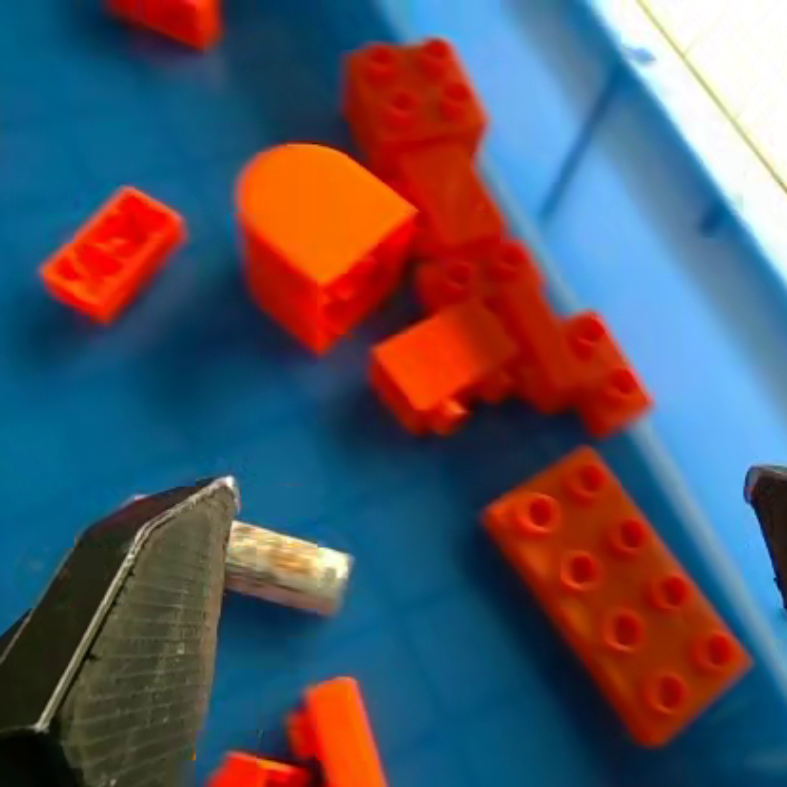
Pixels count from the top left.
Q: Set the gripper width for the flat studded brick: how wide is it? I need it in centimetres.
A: About 3 cm.
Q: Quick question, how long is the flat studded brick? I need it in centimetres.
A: About 6 cm.
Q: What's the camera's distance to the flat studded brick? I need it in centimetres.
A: About 16 cm.
